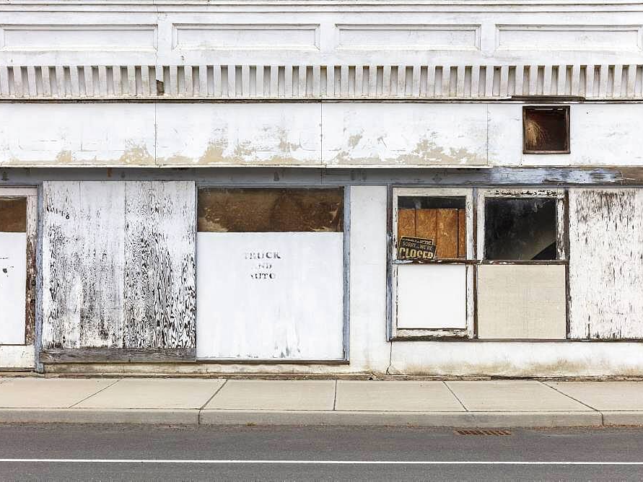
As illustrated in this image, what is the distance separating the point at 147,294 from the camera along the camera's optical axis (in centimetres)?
1102

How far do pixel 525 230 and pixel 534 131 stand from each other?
5.00ft

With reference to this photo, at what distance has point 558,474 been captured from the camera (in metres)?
6.42

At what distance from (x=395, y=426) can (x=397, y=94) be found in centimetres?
503

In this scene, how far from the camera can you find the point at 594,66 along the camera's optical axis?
10.9 m

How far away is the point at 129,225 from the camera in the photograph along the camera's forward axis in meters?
11.1

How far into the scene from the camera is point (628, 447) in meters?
7.51

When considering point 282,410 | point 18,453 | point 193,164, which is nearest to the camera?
point 18,453

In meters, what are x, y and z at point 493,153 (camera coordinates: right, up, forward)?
(2.58, 1.31, 10.91)

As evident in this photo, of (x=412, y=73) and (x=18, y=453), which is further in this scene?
(x=412, y=73)

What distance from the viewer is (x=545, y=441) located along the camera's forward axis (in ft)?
25.5

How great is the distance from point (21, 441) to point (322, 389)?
158 inches

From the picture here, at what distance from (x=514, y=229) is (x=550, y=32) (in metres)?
3.01

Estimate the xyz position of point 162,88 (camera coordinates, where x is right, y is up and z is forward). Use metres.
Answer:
(-2.40, 2.30, 10.96)

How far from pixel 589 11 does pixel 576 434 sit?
251 inches

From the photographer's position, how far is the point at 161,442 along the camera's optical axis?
7.64 metres

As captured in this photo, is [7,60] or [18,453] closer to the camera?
[18,453]

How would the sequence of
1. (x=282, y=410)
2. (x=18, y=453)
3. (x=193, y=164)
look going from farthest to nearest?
(x=193, y=164)
(x=282, y=410)
(x=18, y=453)

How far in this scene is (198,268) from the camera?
11.1 m

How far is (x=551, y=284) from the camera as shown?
36.2 ft

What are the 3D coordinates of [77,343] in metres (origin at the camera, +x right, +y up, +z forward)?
(-3.71, -1.56, 11.06)

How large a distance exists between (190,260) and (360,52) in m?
4.05

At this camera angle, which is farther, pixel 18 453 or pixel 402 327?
pixel 402 327
